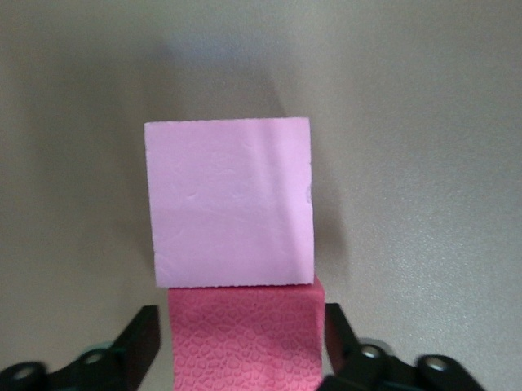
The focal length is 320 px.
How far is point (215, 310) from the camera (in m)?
0.12
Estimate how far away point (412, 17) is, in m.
0.15
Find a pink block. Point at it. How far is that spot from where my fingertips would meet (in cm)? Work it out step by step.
Where the fingertips would meet: pixel (242, 311), depth ≈ 16.4 cm
Pink block: pixel (253, 338), depth ≈ 12.2 cm
Forward = object depth - fingertip depth = 12.2 - 16.4 = -4.2 cm
Right of the fingertips ≈ 0.7 cm
Down from the fingertips ≈ -0.5 cm
Straight-line distance = √(forward² + right² + down²) = √((-4.2)² + 0.7² + (-0.5)²) = 4.3 cm
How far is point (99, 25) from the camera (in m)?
0.18
